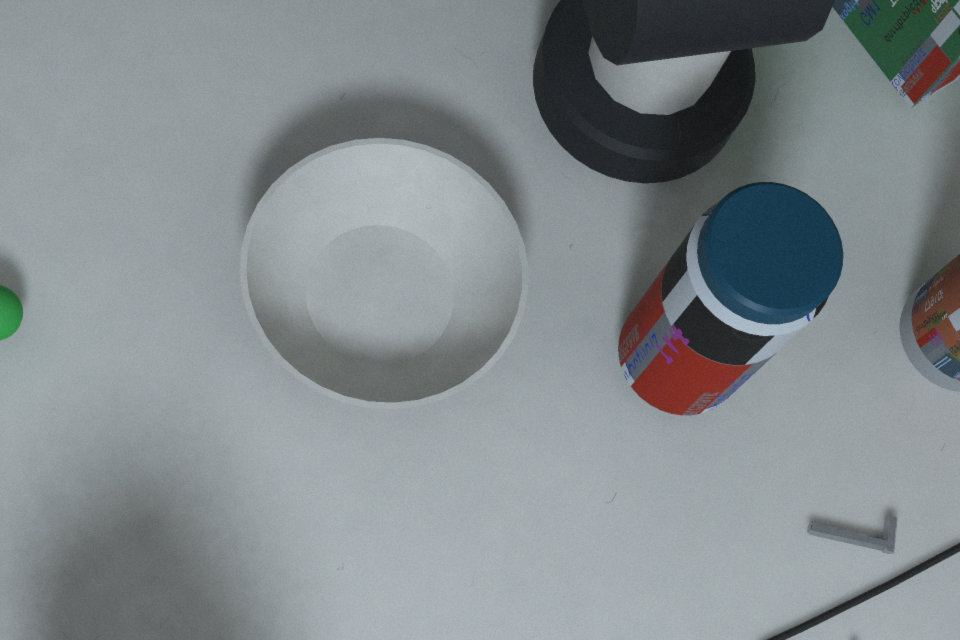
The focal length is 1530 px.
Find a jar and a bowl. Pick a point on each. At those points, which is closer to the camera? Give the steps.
Jar: pixel (730, 297), depth: about 59.9 cm
Bowl: pixel (384, 273), depth: about 73.2 cm
Depths: 59.9 < 73.2
Closer to the camera: jar
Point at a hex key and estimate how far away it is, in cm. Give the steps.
Pixel: (858, 537)
Edges: (809, 535), (895, 535)
Size in pixels = 895 - 809 = 86 px
Real size: about 4.2 cm
Distance from the camera = focal length * real size / size in pixels = 1530 * 4.2 / 86 = 74.7 cm
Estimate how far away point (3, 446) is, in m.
0.68
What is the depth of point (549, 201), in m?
0.76
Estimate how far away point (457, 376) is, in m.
0.70
